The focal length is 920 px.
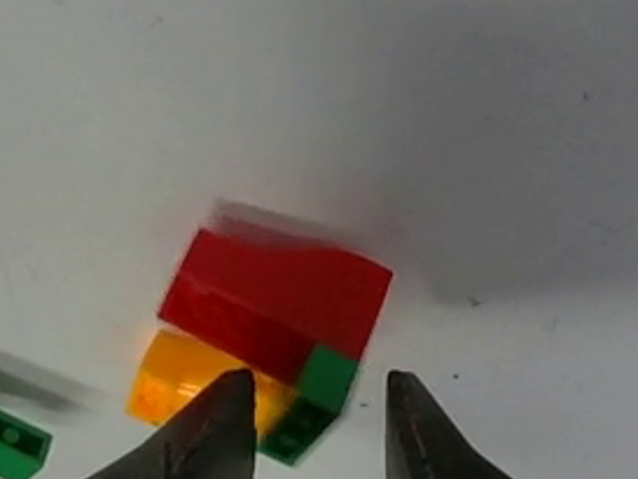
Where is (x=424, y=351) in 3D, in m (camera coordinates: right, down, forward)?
(0.020, 0.021, 0.173)

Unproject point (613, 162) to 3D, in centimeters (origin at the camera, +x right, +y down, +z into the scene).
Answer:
(4.5, -1.2, 13.9)

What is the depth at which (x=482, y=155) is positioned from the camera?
0.14 metres

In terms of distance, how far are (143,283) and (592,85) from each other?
81 millimetres

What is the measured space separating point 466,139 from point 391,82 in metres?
0.01

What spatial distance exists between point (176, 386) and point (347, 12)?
0.07 metres

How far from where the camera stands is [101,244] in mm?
153

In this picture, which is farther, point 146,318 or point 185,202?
point 146,318

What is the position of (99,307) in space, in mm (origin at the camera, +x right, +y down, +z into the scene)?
(-39, 12, 165)

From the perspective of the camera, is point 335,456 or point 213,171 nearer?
point 213,171

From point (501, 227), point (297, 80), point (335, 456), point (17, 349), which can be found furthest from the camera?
point (335, 456)

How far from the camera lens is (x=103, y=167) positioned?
0.463 ft

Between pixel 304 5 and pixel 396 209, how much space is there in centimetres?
3.9

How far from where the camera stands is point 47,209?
0.15 metres

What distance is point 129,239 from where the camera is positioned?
0.15m

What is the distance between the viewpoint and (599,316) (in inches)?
6.52

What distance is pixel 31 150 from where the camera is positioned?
0.14 metres

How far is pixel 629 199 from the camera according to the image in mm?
144

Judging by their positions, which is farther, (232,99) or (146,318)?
(146,318)

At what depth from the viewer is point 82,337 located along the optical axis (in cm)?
17.1

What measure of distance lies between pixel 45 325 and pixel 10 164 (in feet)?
0.13

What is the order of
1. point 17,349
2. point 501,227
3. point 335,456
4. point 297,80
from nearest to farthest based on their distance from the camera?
1. point 297,80
2. point 501,227
3. point 17,349
4. point 335,456

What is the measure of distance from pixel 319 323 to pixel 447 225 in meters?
0.03
